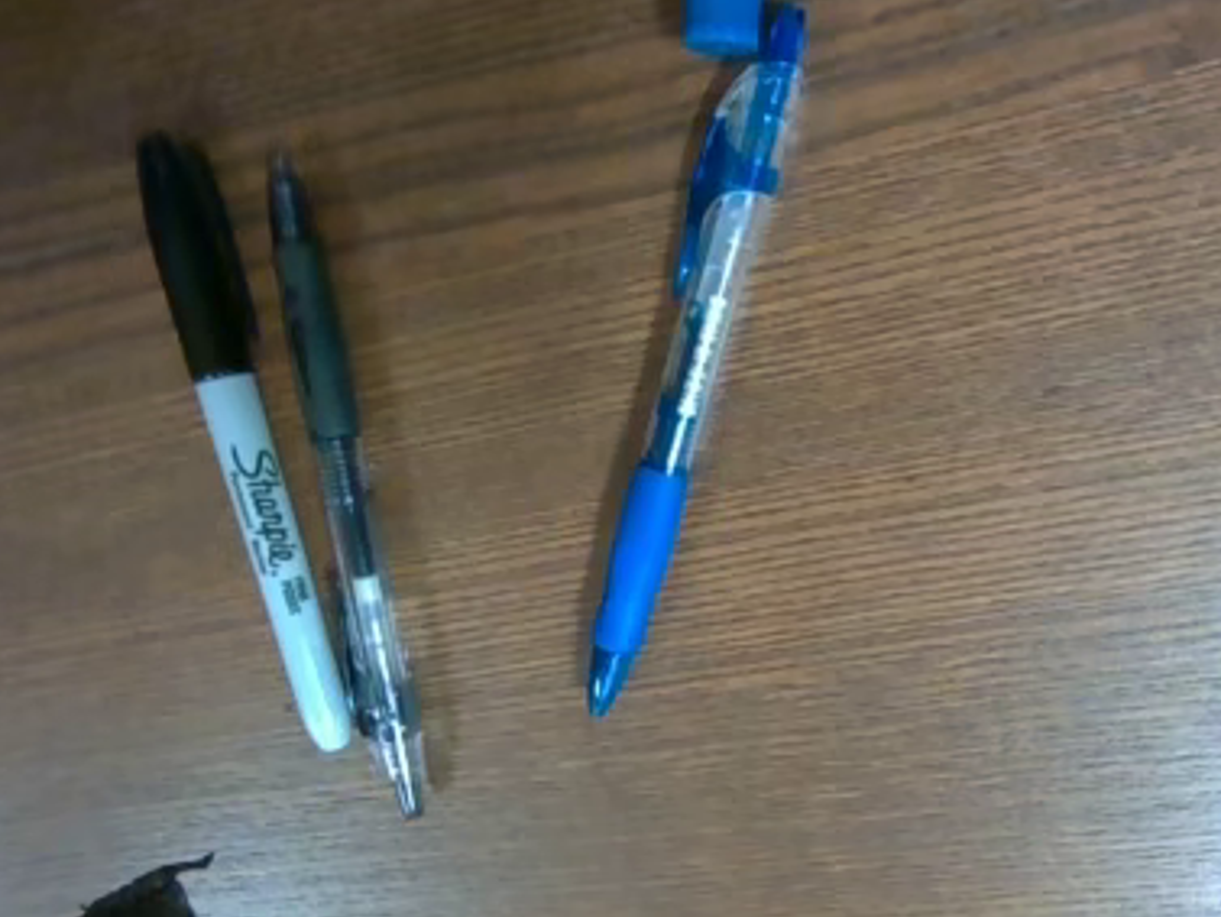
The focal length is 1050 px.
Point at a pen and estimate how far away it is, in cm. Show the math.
Position in the image: (182, 196)
Edge pixels: (161, 134), (336, 748)
Size in the image = sqrt((336 - 161)^2 + (748 - 134)^2) = 638 px
Physical size: about 13.6 cm
Distance from the camera = focal length * physical size / size in the image = 1050 * 13.6 / 638 = 22.4 cm
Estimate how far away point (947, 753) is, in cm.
22.5
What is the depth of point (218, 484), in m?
0.239
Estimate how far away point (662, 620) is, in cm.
22.9
